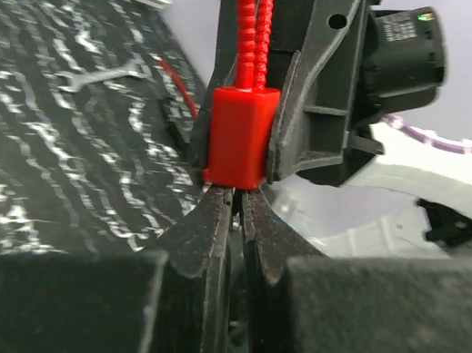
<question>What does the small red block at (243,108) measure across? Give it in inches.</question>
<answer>Approx. 0.7 inches</answer>
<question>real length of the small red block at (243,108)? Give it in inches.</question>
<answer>Approx. 1.2 inches</answer>
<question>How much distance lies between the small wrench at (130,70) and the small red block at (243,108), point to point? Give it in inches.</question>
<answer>Approx. 23.4 inches</answer>
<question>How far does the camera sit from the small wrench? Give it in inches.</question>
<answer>Approx. 26.5 inches</answer>
